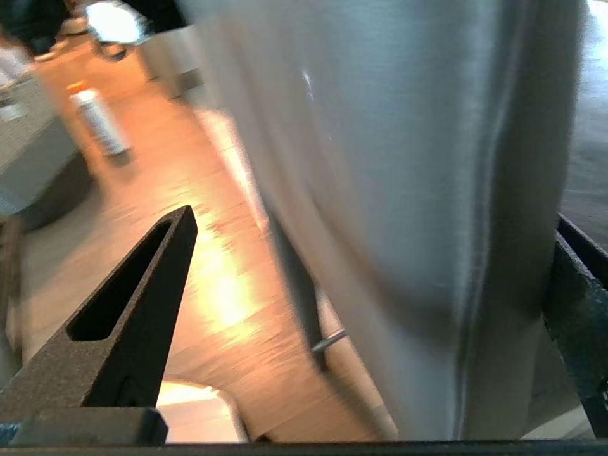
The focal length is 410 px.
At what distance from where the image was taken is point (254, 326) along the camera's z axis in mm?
907

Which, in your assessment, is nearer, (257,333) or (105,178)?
(257,333)

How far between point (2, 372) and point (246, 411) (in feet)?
1.489

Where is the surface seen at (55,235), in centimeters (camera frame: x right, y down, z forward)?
(-76.5, 2.4, 128.0)

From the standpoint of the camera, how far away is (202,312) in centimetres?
96.1

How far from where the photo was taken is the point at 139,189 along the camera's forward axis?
4.473 ft

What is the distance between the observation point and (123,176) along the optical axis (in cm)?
144.1

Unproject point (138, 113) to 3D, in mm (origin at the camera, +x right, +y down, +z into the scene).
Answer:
(-711, -493, 1778)

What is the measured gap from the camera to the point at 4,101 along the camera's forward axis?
3.754 feet

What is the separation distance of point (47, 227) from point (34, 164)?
0.685 ft

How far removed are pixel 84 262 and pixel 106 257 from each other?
0.063 m

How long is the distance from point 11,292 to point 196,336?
0.476 m

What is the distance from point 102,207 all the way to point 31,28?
996 millimetres

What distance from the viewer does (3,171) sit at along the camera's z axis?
115.6cm

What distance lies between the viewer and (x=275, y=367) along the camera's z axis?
0.827 metres

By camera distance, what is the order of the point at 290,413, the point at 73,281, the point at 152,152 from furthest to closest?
the point at 152,152
the point at 73,281
the point at 290,413

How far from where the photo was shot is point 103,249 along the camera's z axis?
118.9 centimetres

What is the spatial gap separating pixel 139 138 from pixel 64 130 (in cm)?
32.1

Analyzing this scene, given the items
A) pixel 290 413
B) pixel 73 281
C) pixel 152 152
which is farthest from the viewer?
pixel 152 152

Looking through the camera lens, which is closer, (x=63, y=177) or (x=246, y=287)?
(x=246, y=287)

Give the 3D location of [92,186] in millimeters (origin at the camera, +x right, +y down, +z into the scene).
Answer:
(-734, -144, 1441)

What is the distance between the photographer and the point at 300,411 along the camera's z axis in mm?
756

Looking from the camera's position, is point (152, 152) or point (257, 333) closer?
point (257, 333)
